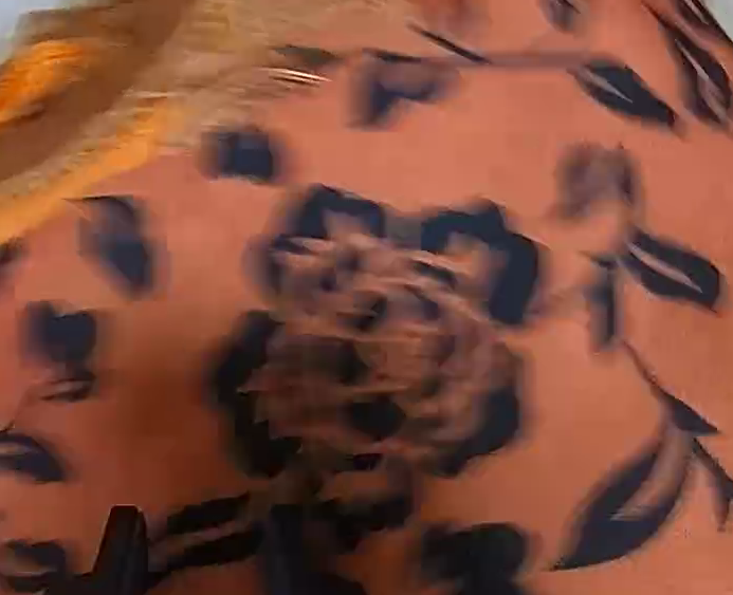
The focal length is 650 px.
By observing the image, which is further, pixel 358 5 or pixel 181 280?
pixel 358 5

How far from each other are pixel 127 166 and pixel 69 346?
58mm

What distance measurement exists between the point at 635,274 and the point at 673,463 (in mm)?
40

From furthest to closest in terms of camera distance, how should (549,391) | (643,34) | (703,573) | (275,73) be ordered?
(275,73), (643,34), (549,391), (703,573)

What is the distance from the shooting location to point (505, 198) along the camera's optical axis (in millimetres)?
150

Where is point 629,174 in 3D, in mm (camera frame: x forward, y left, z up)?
(144, -64, 29)

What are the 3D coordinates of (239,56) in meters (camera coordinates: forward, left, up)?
(0.192, 0.037, 0.076)

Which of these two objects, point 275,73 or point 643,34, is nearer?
point 643,34

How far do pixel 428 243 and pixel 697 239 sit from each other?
6.4cm

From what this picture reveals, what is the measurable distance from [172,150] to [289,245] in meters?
0.052

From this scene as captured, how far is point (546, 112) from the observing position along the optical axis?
156mm

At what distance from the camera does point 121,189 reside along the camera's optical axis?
0.179 meters

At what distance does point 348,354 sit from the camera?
14.6 cm

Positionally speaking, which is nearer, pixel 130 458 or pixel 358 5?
pixel 130 458

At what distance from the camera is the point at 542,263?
0.462ft

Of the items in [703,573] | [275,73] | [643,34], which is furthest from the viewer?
[275,73]

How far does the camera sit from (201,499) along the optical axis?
0.441ft

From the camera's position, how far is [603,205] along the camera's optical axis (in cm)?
14.2

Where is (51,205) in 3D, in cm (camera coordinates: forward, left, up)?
(18.0, 9.4, 3.0)

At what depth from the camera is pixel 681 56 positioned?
156 mm

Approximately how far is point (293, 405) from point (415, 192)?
0.195ft

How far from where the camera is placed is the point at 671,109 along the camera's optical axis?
15.0cm

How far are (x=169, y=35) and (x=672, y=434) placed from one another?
194mm
